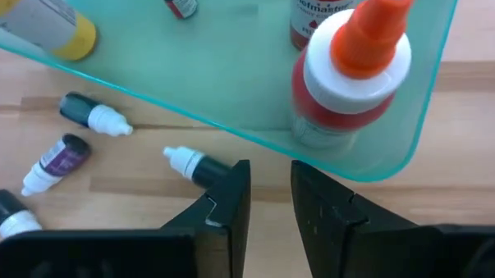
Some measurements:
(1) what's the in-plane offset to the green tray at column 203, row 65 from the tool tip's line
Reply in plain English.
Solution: 4.2 centimetres left and 3.3 centimetres up to line up with the green tray.
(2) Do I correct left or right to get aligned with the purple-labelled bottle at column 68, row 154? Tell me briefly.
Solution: Should be left.
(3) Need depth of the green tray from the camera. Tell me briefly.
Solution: That's 18.1 centimetres.
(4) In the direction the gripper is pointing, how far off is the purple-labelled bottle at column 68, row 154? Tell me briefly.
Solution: 5.3 centimetres forward.
